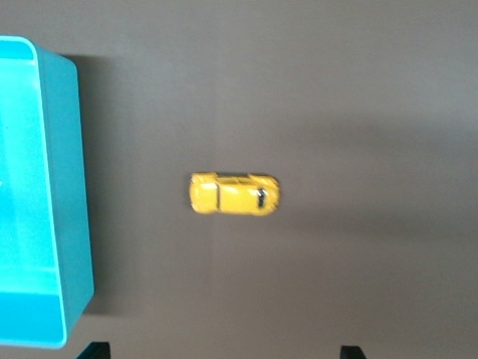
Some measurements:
> How long is the yellow beetle car located at (x=214, y=191)? Use cm.
10.6
> So how far is the yellow beetle car located at (x=214, y=191) from the teal bin located at (x=9, y=271)? Use cm.
30.9
> Say the depth of the yellow beetle car located at (x=214, y=191). Use cm.
45.2
> the yellow beetle car located at (x=214, y=191), width
Use cm.
4.8
> Estimate depth: the teal bin located at (x=9, y=271). Use cm.
52.1
